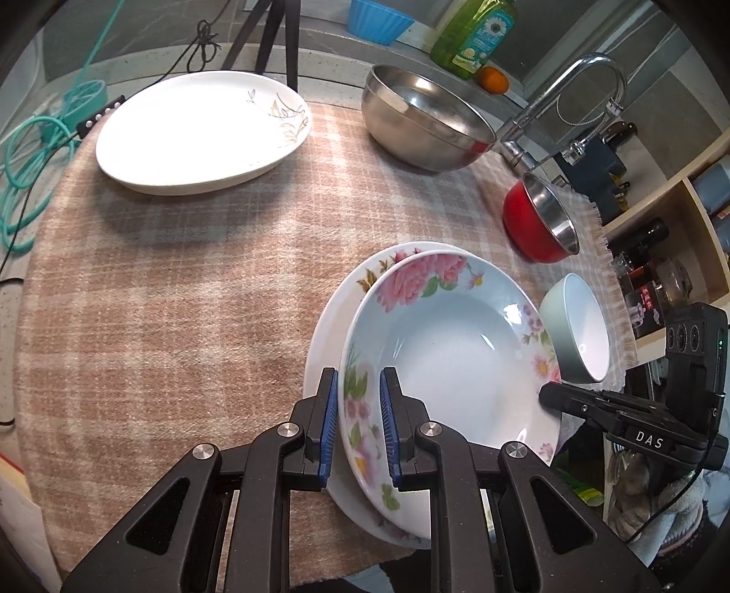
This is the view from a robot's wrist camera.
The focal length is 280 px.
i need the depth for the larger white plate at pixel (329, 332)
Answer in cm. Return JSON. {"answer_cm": 13.6}
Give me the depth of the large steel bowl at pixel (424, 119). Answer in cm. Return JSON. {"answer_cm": 18.2}
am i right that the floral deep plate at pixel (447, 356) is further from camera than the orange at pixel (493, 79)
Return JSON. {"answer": false}
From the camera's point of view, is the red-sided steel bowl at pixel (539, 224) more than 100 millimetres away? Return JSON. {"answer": true}
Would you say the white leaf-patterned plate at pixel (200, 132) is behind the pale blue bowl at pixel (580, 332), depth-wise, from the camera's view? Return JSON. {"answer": false}
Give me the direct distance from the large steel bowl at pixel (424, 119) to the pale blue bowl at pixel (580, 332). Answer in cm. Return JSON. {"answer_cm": 26.5}
